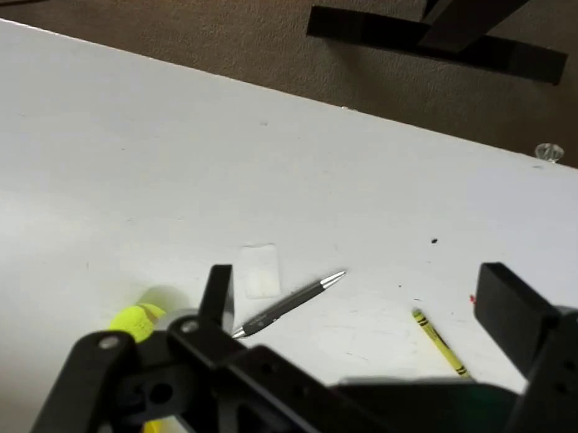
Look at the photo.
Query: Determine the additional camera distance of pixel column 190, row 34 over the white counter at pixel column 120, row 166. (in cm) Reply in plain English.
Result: 80.2 cm, approximately.
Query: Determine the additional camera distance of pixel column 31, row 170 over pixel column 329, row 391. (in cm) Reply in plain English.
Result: 36.3 cm, approximately.
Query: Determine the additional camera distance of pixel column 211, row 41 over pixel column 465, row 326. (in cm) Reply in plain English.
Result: 80.5 cm, approximately.
